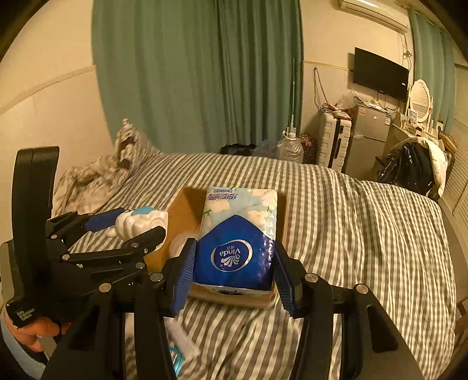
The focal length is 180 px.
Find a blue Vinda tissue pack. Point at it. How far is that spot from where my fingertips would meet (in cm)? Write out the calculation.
Where the fingertips would meet: pixel (235, 245), depth: about 12.9 cm
Blue Vinda tissue pack: pixel (237, 231), depth: about 10.8 cm
Ahead = object depth - fingertip depth = 10.8 - 12.9 = -2.1 cm
Right of the fingertips: about 0.1 cm
Down from the fingertips: about -1.5 cm
Straight-line distance = sqrt(ahead^2 + right^2 + down^2) = sqrt((-2.1)^2 + 0.1^2 + (-1.5)^2) = 2.6 cm
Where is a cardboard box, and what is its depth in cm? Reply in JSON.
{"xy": [186, 210], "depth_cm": 39.1}
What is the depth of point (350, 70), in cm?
127.7
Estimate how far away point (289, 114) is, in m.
1.923
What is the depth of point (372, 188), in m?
0.477
